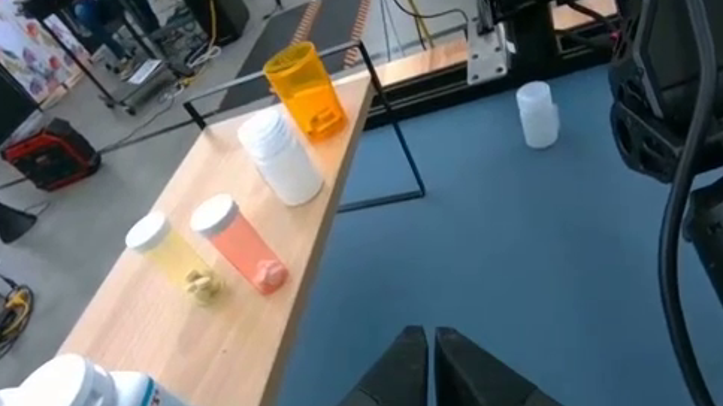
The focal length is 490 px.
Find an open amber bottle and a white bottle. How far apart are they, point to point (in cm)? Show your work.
Open amber bottle: at (303, 88), depth: about 37.4 cm
White bottle: at (278, 154), depth: about 31.7 cm
Offset across the image: about 6.4 cm
Depth offset = 37.4 - 31.7 = 5.7 cm
Total distance = sqrt(offset across the image^2 + depth offset^2) = sqrt(6.4^2 + 5.7^2) = 8.6 cm
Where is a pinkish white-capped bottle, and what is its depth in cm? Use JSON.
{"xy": [241, 247], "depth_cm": 27.2}
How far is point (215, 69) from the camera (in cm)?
354.4
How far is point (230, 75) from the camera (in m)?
3.34
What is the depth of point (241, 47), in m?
3.65
